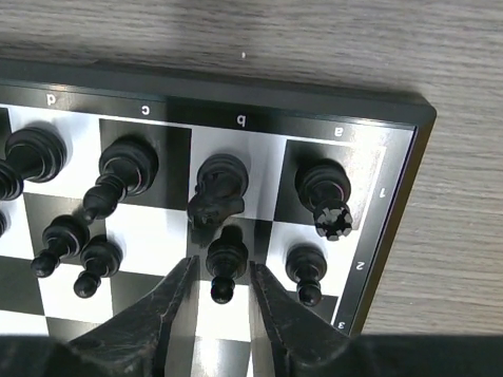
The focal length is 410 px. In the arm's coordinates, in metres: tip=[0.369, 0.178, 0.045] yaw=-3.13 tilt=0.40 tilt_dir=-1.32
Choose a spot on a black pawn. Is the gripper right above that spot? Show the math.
Black pawn: at (102, 256)
Spot straight below the gripper: (221, 271)
Error right in the image ≈ -0.046 m
Error up in the image ≈ 0.000 m
Image right, in the arm's axes = (cos(yaw), sin(yaw)) = (cos(-3.13), sin(-3.13)) = (-1.000, -0.012)
Image up, in the arm's axes = (-sin(yaw), cos(yaw)) = (0.012, -1.000)
Move = error right × image right + error up × image up = -0.046 × (-1.000, -0.012) + 0.000 × (0.012, -1.000) = (0.046, 0.001) m
Goal = tip + move = (0.369, 0.178) + (0.046, 0.001) = (0.415, 0.179) m
Length of the move = √(0.046² + 0.001²) = 0.046 m
Lined up (within 0.02 m)? 0.046 ≥ 0.02, so no
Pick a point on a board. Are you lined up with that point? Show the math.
Board: at (273, 126)
Spot straight below the gripper: (221, 271)
Error right in the image ≈ 0.016 m
Error up in the image ≈ 0.050 m
Image right, in the arm's axes = (cos(yaw), sin(yaw)) = (cos(-3.13), sin(-3.13)) = (-1.000, -0.012)
Image up, in the arm's axes = (-sin(yaw), cos(yaw)) = (0.012, -1.000)
Move = error right × image right + error up × image up = 0.016 × (-1.000, -0.012) + 0.050 × (0.012, -1.000) = (-0.015, -0.050) m
Goal = tip + move = (0.369, 0.178) + (-0.015, -0.050) = (0.354, 0.128) m
Length of the move = √((-0.015)² + (-0.050)²) = 0.052 m
Lined up (within 0.02 m)? 0.052 ≥ 0.02, so no
